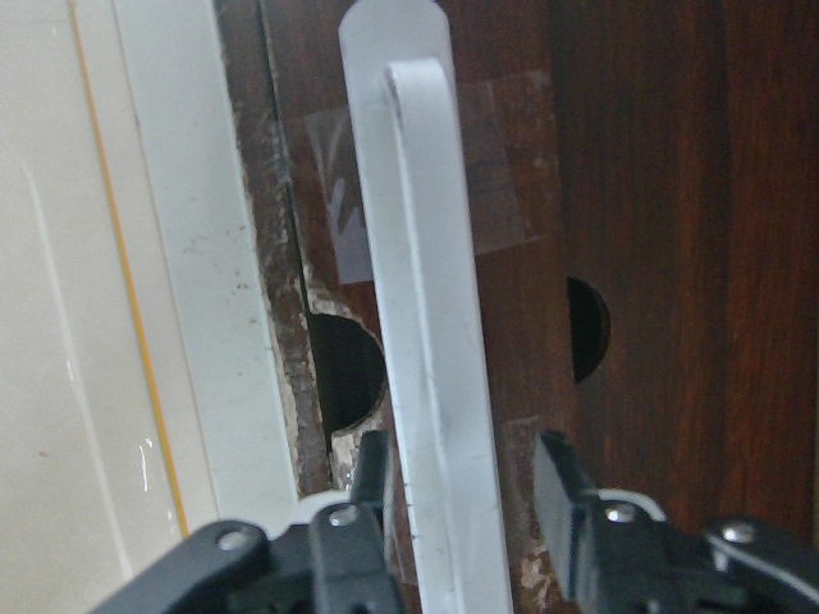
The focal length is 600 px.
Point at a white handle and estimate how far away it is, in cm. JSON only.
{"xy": [399, 73], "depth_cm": 15.0}
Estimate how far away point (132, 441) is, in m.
0.195
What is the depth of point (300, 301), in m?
0.185
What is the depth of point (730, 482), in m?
0.221
